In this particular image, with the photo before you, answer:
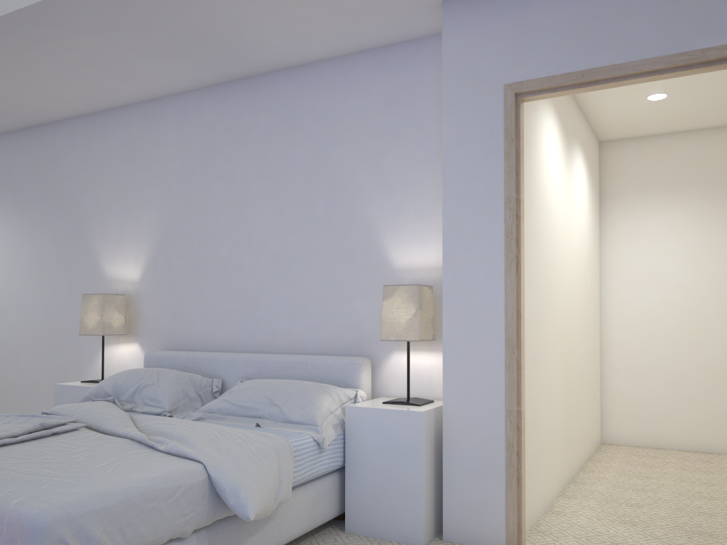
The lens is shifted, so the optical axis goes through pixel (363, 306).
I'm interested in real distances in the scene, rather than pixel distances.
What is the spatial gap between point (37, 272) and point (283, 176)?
7.66 feet

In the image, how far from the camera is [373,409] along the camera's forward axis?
2934 millimetres

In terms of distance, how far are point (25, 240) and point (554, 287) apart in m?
3.94

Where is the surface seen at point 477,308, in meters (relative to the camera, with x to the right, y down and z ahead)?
(0.51, 0.01, 2.82)

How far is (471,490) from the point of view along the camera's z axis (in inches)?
111

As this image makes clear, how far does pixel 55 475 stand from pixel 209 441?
0.57 metres

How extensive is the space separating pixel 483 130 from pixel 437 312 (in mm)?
930

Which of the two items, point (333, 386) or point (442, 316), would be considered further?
point (333, 386)

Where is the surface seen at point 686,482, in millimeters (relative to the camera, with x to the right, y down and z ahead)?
(2024, 1101, 3934)

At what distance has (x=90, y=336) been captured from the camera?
4.48 metres

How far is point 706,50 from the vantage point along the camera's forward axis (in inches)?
95.0

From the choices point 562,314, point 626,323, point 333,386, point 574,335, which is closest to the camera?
point 333,386

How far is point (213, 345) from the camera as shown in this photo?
3941 millimetres

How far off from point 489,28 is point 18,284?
4.00 meters

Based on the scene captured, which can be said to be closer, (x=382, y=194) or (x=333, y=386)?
(x=333, y=386)

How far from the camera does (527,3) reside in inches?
108

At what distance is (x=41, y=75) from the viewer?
3.83 m

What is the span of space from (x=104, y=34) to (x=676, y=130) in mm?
4146

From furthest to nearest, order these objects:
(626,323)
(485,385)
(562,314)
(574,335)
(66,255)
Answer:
(626,323) → (66,255) → (574,335) → (562,314) → (485,385)

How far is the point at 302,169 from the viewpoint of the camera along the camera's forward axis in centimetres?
365

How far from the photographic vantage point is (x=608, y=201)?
5.20 m

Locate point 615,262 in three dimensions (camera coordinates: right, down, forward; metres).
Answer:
(2.07, -0.36, 5.16)

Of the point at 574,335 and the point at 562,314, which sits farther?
the point at 574,335
